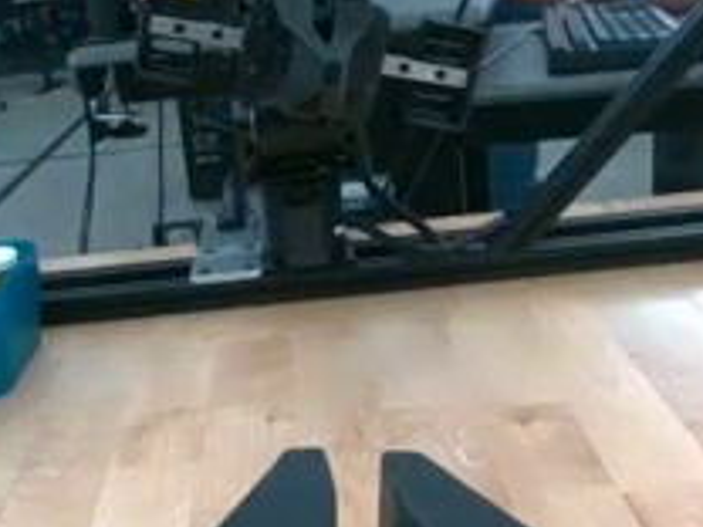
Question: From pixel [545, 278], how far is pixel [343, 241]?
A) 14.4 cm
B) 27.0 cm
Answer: A

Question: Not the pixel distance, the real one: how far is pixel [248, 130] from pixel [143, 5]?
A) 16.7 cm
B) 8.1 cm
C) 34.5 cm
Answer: A

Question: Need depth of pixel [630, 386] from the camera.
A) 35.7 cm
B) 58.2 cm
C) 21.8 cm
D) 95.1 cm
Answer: B

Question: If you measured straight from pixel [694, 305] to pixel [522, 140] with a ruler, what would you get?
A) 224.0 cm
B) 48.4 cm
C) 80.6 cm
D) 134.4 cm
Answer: B

